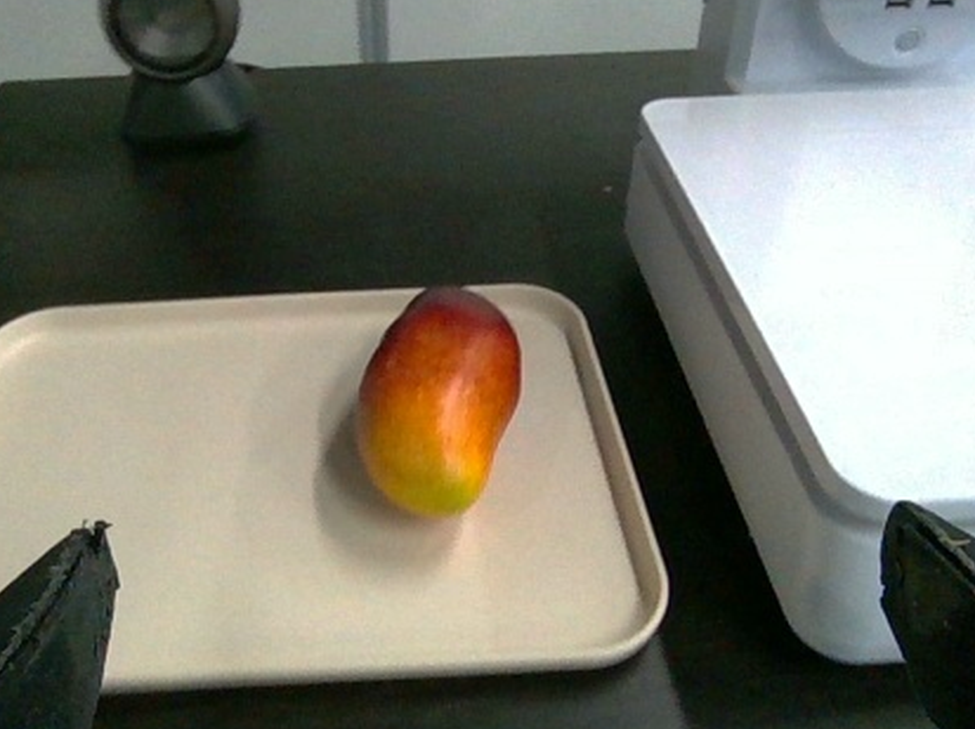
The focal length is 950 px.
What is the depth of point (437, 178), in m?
0.625
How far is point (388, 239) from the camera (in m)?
0.565
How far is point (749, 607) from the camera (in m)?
0.350
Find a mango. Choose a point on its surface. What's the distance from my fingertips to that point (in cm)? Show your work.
Where the fingertips would meet: at (491, 535), depth ≈ 10.0 cm
Mango: at (440, 390), depth ≈ 37.3 cm
Ahead = object depth - fingertip depth = 37.3 - 10.0 = 27.3 cm
Right of the fingertips ≈ 0.3 cm
Down from the fingertips ≈ 0.4 cm
Total distance = sqrt(ahead^2 + right^2 + down^2) = sqrt(27.3^2 + 0.3^2 + 0.4^2) = 27.3 cm
